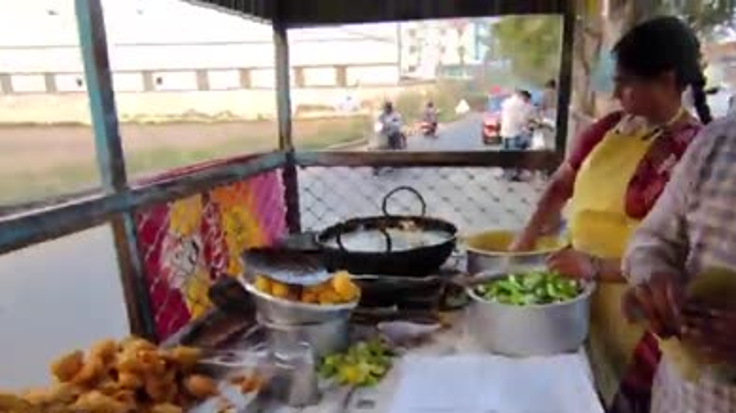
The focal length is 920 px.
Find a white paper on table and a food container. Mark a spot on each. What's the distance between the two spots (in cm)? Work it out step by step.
White paper on table: at (492, 395), depth: about 194.3 cm
Food container: at (530, 324), depth: about 212.7 cm
Offset in the image plane: about 16.9 cm
Depth offset = 212.7 - 194.3 = 18.4 cm
Total distance = sqrt(offset in the image plane^2 + depth offset^2) = sqrt(16.9^2 + 18.4^2) = 25.0 cm
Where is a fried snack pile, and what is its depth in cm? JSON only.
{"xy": [135, 383], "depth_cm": 185.2}
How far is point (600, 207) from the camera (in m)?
2.55
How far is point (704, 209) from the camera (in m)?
1.79
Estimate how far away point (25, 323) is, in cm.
200.2
